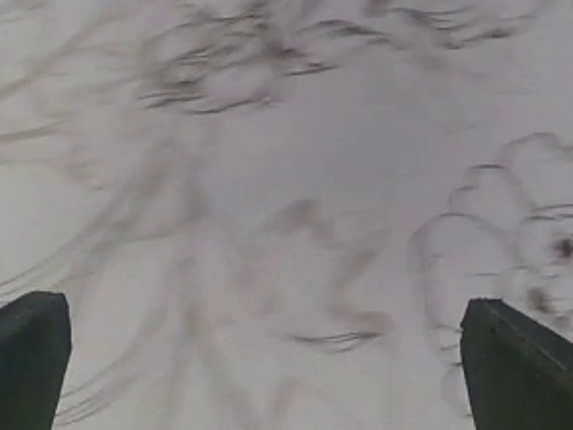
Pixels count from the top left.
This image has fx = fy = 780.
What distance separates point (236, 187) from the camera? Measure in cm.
26.6 cm
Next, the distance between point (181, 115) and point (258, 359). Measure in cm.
8.9 cm
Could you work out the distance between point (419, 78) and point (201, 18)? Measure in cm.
8.1 cm
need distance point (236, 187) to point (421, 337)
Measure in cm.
7.9 cm
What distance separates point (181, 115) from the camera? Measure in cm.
27.4 cm
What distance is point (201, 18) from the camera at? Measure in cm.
28.2 cm
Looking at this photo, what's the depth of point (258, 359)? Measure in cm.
25.2 cm
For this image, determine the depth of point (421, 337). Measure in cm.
24.9 cm
